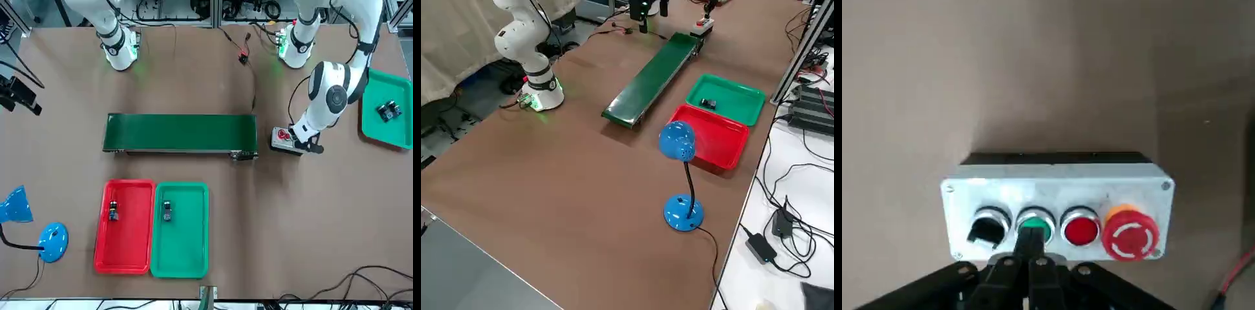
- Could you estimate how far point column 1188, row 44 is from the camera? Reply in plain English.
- Looking through the camera, point column 1188, row 44 is about 0.221 m away.
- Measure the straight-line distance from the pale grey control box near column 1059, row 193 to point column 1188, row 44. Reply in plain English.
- Taking depth into account, the pale grey control box near column 1059, row 193 and point column 1188, row 44 are 0.168 m apart.
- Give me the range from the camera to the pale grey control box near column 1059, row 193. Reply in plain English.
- The pale grey control box near column 1059, row 193 sits 0.188 m from the camera.
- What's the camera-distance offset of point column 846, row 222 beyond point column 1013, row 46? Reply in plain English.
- The extra depth of point column 846, row 222 over point column 1013, row 46 is 0.051 m.
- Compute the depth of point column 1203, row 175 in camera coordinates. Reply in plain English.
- The z-distance from the camera to point column 1203, row 175 is 0.256 m.
